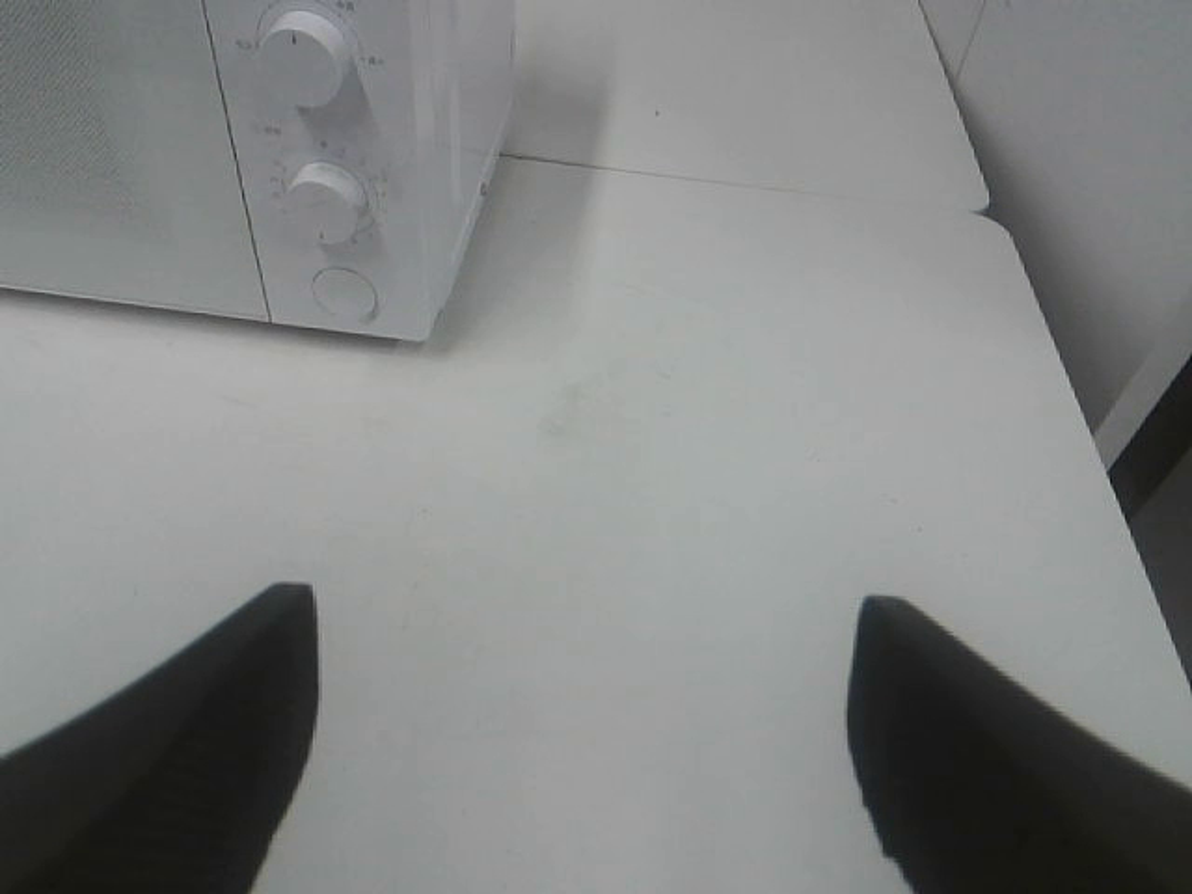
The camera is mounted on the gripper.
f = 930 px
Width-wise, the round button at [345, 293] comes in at 3.4 centimeters.
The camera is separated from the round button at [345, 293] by 51.3 centimeters.
